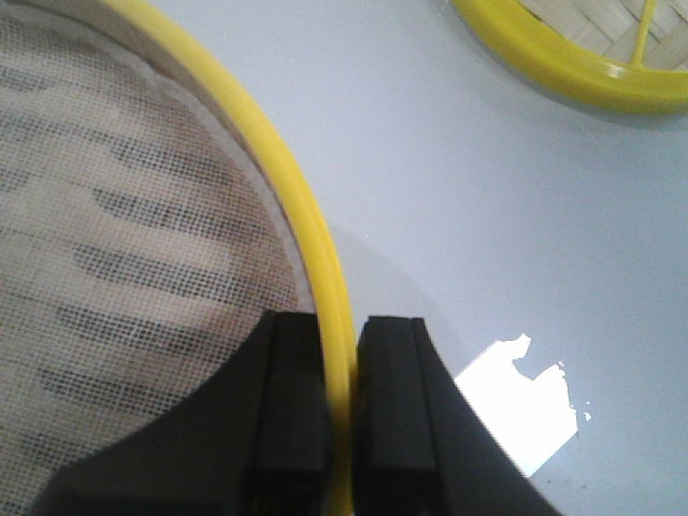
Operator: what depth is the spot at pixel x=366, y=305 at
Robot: It's 22.6 cm away.
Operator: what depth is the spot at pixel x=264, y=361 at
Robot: It's 9.3 cm away.
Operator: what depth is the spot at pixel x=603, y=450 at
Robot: It's 22.4 cm away.
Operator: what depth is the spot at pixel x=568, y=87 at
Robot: It's 25.4 cm away.
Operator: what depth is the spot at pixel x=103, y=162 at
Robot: It's 15.8 cm away.
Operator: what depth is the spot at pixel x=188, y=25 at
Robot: It's 24.4 cm away.
